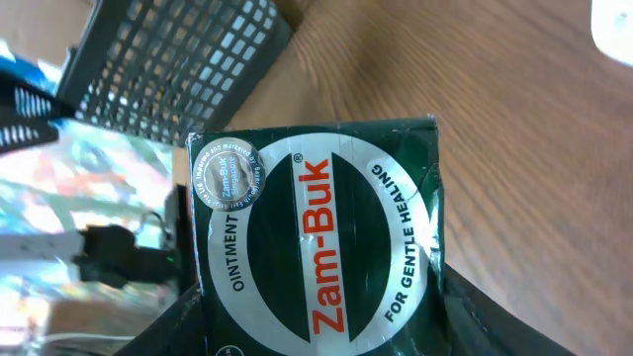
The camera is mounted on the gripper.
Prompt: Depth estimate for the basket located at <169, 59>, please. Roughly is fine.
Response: Estimated at 0.52 m.

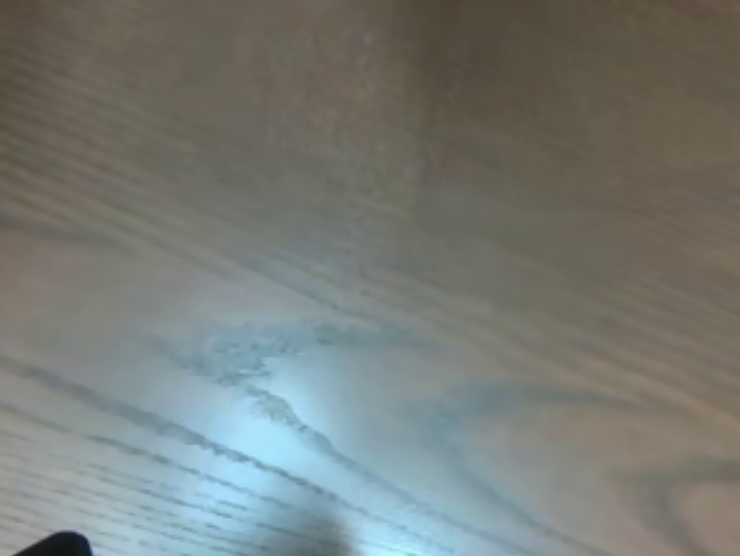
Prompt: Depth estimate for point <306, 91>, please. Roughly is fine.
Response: Estimated at 0.34 m.

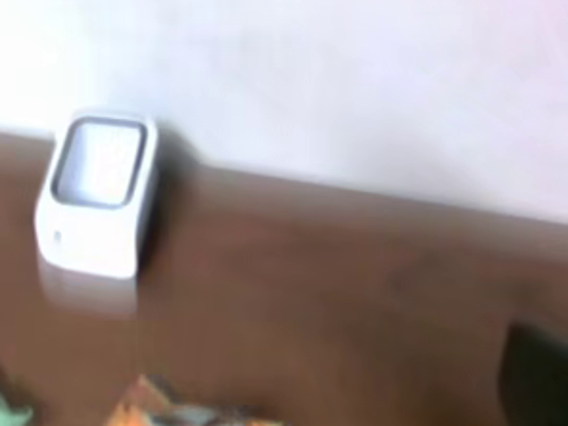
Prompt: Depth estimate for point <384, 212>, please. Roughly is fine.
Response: Estimated at 0.56 m.

